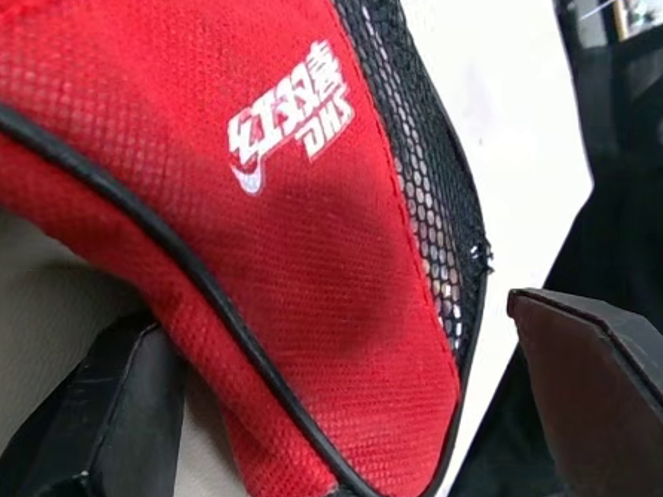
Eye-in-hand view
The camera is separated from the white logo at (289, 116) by 104 mm.
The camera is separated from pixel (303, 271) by 101 mm.
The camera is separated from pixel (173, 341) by 85 mm.
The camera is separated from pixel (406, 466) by 121 mm.
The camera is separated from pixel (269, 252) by 92 mm.
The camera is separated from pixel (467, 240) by 178 mm.
